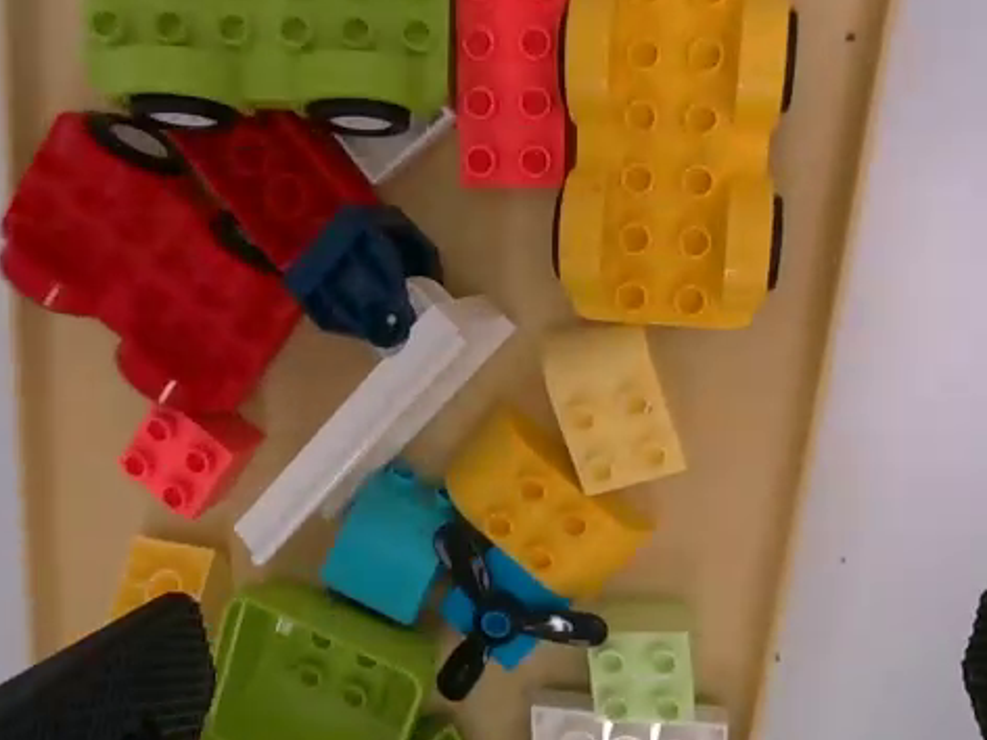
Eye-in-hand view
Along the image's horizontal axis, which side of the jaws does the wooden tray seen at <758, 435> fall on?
Right.
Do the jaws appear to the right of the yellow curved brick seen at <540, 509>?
Yes.
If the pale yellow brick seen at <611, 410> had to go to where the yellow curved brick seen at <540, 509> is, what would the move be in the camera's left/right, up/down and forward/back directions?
Left by 0.8 in, then down by 1.2 in, then forward by 0.3 in.
